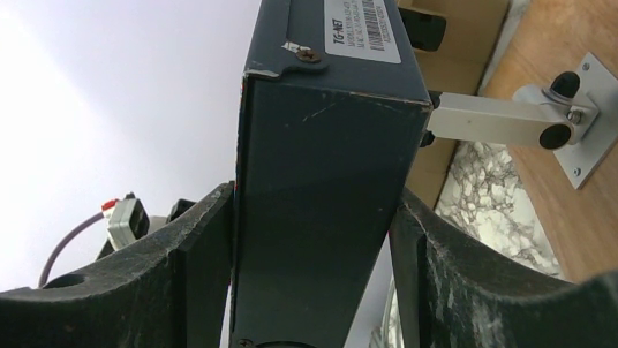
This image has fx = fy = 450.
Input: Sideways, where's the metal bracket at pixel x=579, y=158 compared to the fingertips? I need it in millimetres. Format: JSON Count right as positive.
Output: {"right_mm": 241}
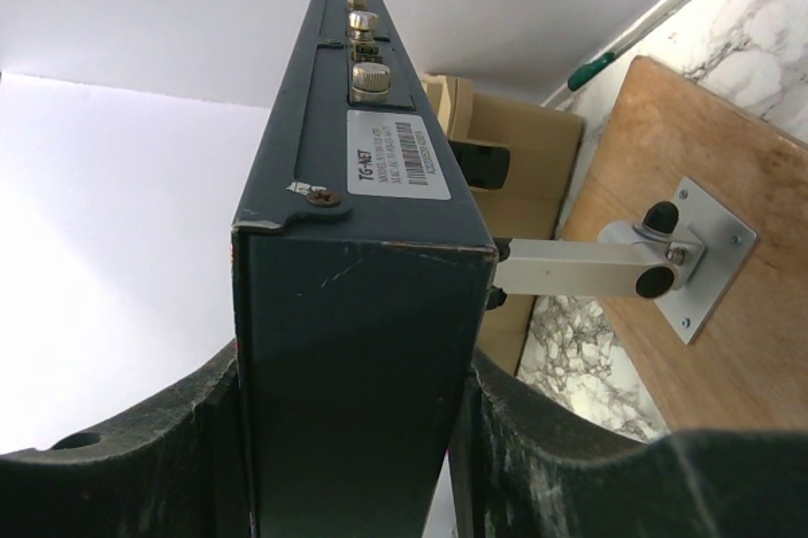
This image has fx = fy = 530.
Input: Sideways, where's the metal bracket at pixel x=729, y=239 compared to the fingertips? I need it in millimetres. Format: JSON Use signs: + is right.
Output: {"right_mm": 257}
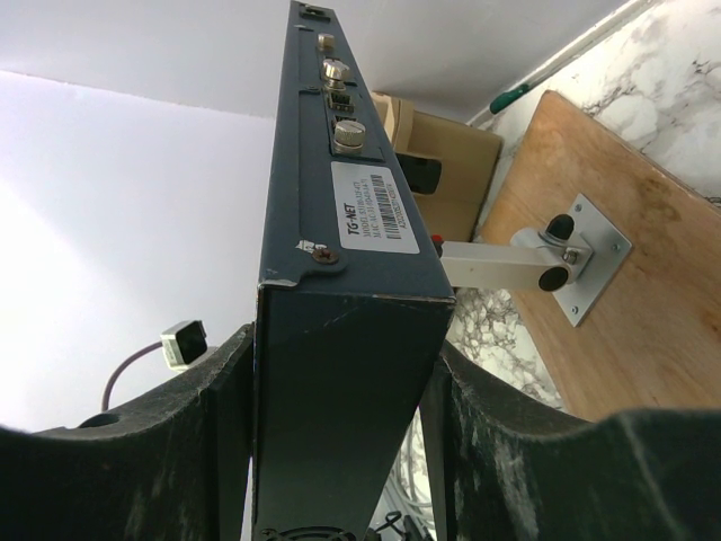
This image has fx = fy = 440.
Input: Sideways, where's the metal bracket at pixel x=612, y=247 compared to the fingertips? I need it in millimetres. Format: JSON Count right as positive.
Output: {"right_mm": 234}
